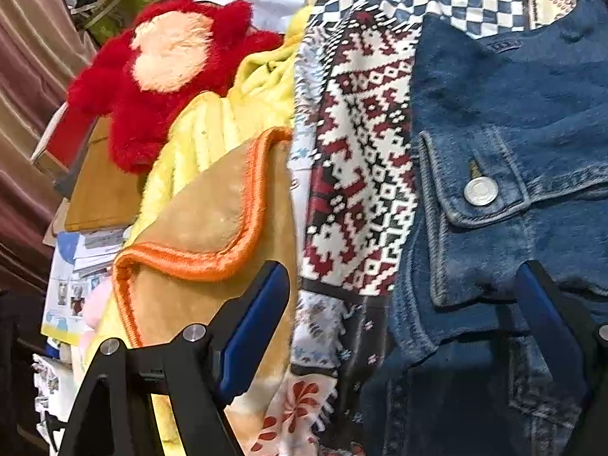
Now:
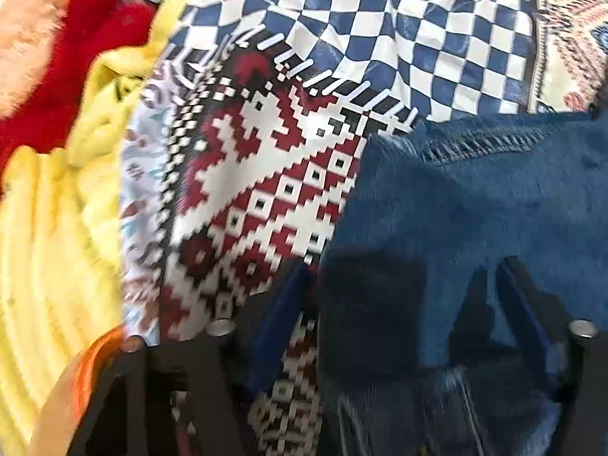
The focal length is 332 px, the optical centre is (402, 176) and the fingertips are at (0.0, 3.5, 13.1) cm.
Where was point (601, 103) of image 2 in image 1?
[573, 9]
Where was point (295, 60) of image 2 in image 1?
[386, 17]
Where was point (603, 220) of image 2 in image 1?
[586, 62]
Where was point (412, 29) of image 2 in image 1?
out of view
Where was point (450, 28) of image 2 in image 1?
out of view
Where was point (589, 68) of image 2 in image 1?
out of view
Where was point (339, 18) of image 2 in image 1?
[405, 0]
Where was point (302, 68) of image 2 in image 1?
[390, 22]
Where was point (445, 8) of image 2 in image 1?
out of view
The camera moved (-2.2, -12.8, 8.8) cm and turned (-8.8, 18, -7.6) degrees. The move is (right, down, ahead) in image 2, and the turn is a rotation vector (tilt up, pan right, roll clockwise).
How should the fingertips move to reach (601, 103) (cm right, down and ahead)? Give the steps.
Match in image 1: (573, 9)
Lens distortion: too large to triangulate
Depth by eye ≈ 16.8 cm
Right of the camera ≈ 11.8 cm
Down from the camera ≈ -4.4 cm
Offset = (right, down, depth) - fingertips = (11.8, -4.4, 16.8) - (0.0, 3.5, 13.1) = (11.8, -7.9, 3.7) cm
Between the fingers? no
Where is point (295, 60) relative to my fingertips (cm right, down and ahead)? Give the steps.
Match in image 1: (386, 17)
Lens distortion: too large to triangulate
Depth by eye ≈ 13.6 cm
Right of the camera ≈ -4.7 cm
Down from the camera ≈ -5.2 cm
Offset = (right, down, depth) - fingertips = (-4.7, -5.2, 13.6) - (0.0, 3.5, 13.1) = (-4.7, -8.7, 0.5) cm
Between the fingers? no
